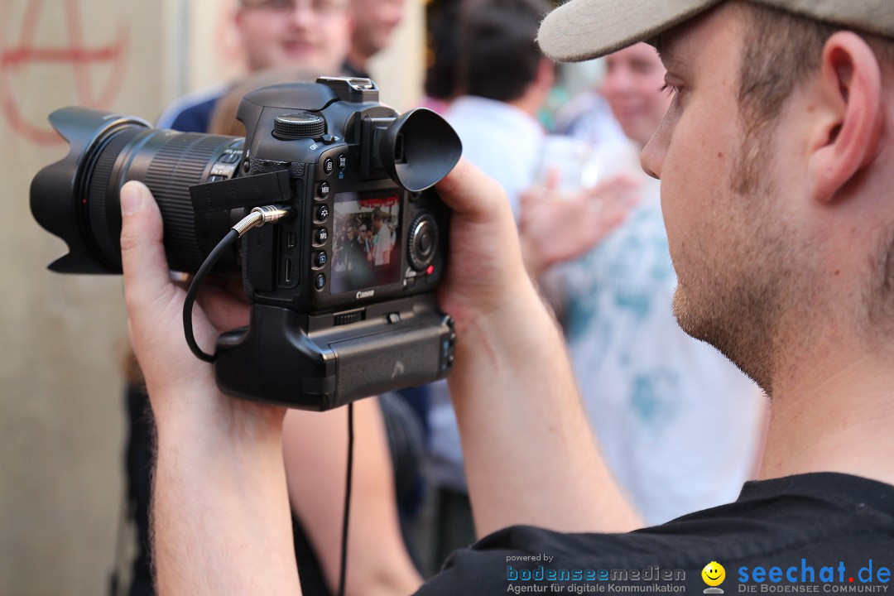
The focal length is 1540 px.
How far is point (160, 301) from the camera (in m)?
0.73
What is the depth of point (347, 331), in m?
0.72
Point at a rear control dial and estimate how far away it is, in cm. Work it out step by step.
Location: (423, 241)
Endpoints: (420, 270), (425, 213)
Apparent size = √((425 - 420)² + (270 - 213)²) = 57 px
Real size ≈ 2.8 cm
Distance from the camera = focal length · real size / apparent size = 1540 · 2.8 / 57 = 75.6 cm
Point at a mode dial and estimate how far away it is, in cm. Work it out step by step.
Location: (299, 125)
Endpoints: (274, 127), (325, 124)
Apparent size = √((325 - 274)² + (127 - 124)²) = 51 px
Real size ≈ 2.4 cm
Distance from the camera = focal length · real size / apparent size = 1540 · 2.4 / 51 = 72.5 cm
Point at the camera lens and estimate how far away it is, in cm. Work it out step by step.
Location: (117, 164)
Endpoints: (31, 190), (237, 169)
Apparent size = √((237 - 31)² + (190 - 169)²) = 207 px
Real size ≈ 10.3 cm
Distance from the camera = focal length · real size / apparent size = 1540 · 10.3 / 207 = 76.6 cm
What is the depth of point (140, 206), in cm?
73.3
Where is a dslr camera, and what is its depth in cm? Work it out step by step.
Location: (299, 259)
Endpoints: (52, 123), (453, 324)
Apparent size = √((453 - 52)² + (324 - 123)²) = 449 px
Real size ≈ 21.1 cm
Distance from the camera = focal length · real size / apparent size = 1540 · 21.1 / 449 = 72.4 cm
